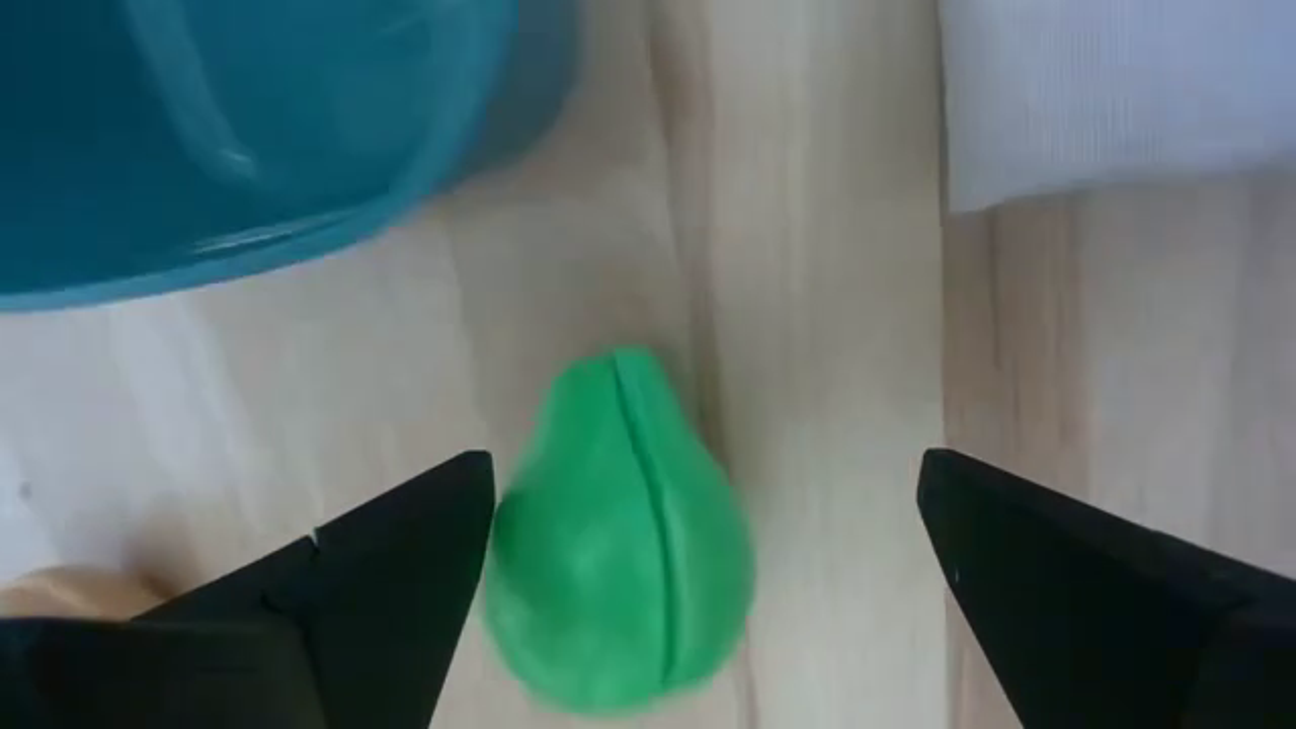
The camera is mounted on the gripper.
What's the z-distance of the green pear-shaped fruit near (616, 537) from the camera? Reply in plain English.
Around 10.6 centimetres.

narrower than 1.9 centimetres, the green pear-shaped fruit near (616, 537)? Return a boolean.
false

